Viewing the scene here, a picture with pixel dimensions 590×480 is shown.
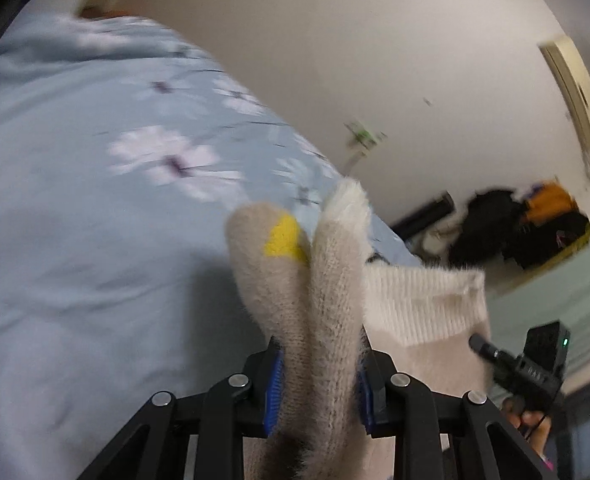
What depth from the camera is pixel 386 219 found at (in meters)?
1.866

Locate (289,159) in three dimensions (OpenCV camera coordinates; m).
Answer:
(-0.014, -0.194, 0.602)

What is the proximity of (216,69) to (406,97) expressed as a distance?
4.077 feet

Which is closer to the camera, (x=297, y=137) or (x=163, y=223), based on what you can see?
(x=163, y=223)

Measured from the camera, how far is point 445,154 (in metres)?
1.451

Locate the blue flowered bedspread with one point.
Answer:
[80,261]

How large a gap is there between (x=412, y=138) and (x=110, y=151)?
1.663 metres

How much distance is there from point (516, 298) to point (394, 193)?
109.1 cm

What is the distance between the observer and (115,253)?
0.778 ft

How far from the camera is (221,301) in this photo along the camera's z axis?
0.992 feet

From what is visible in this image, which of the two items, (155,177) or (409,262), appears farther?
(409,262)

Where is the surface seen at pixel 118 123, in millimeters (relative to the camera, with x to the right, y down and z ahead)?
(-289, -194, 317)

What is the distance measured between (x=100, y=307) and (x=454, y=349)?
13.56 inches

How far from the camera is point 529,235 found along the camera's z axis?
1.095m

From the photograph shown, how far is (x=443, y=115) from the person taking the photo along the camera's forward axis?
1318 millimetres

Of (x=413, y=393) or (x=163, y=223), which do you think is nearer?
(x=413, y=393)

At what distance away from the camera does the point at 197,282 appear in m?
0.294

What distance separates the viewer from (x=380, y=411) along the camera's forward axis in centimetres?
6.2
